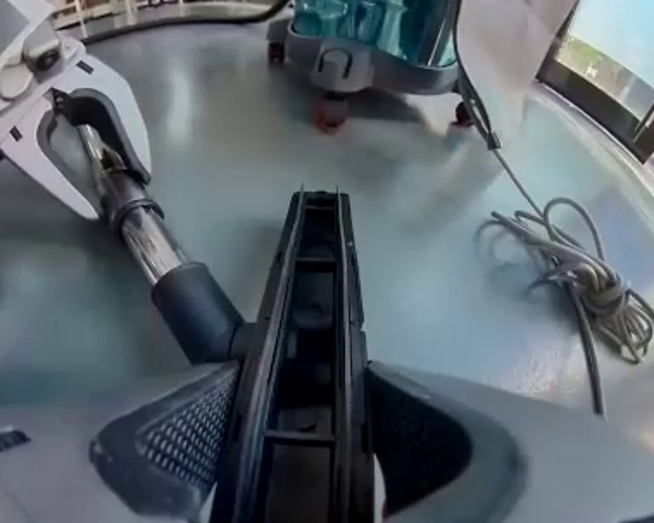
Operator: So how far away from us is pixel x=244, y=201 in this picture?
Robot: Approx. 23.6 centimetres
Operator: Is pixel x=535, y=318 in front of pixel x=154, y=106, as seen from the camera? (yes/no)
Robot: Yes
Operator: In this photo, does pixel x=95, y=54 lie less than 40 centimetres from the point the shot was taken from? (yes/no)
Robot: No
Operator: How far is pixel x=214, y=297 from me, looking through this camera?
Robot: Approx. 13.0 centimetres
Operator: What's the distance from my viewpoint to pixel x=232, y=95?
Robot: Approx. 35.9 centimetres
